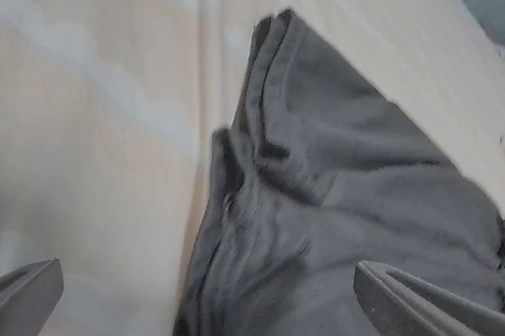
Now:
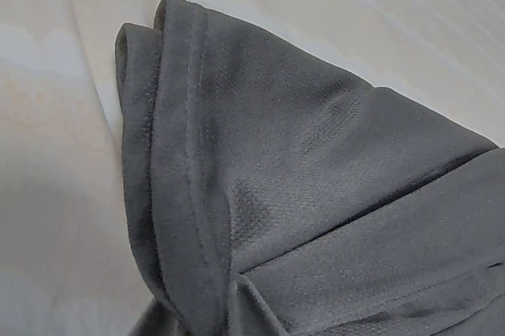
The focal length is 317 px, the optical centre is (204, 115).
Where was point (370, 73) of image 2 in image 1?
[386, 92]
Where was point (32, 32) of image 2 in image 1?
[213, 0]
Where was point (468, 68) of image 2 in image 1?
[454, 121]
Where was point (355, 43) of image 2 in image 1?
[379, 73]
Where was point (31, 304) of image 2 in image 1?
[212, 141]
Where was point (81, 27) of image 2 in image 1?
[238, 8]
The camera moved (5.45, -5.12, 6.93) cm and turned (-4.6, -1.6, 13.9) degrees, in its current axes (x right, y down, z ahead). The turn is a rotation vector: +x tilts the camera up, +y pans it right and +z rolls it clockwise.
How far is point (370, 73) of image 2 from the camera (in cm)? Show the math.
In image 1: (386, 92)
Lens distortion: too large to triangulate
Depth: about 17.8 cm
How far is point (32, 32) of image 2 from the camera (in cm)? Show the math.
In image 1: (213, 0)
Lens distortion: too large to triangulate
Depth: about 10.5 cm
